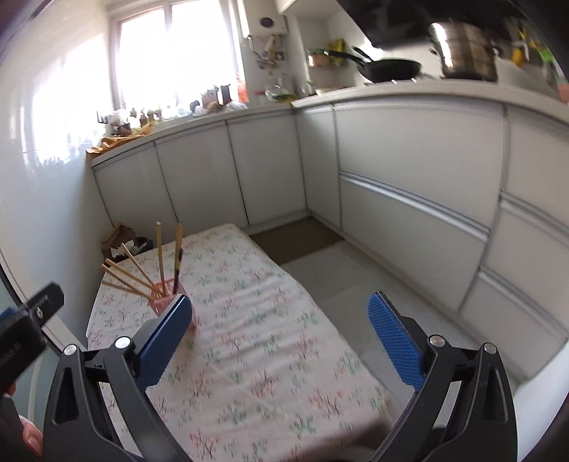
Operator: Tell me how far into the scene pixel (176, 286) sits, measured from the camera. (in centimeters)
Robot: 40.4 cm.
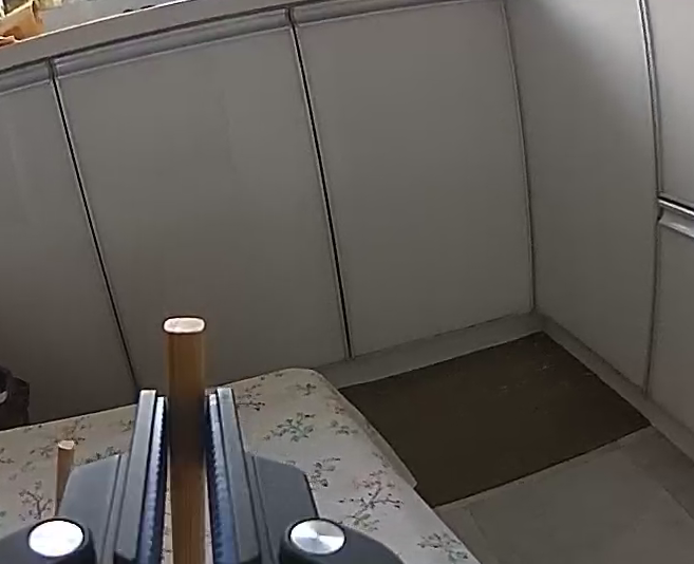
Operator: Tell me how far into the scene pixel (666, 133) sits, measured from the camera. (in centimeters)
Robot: 79.6 cm.
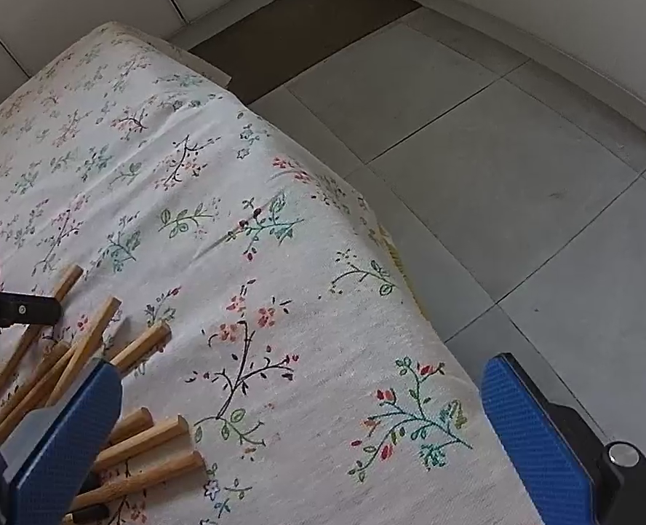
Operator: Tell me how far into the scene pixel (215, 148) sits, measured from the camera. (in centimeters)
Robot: 28.7 cm.
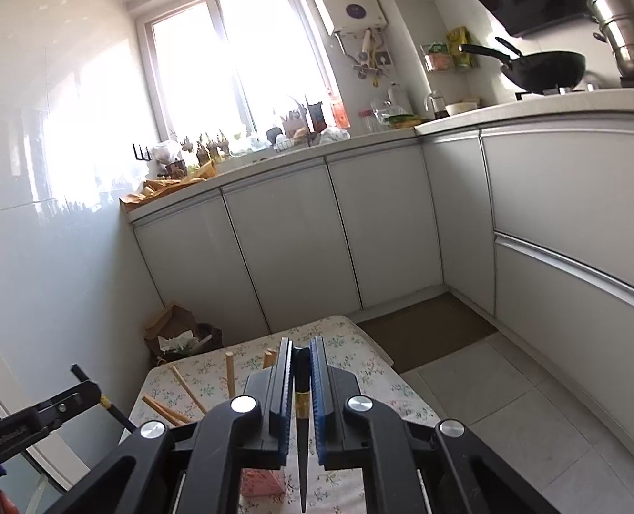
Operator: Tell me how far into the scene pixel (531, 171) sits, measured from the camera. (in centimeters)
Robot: 56.3 cm.
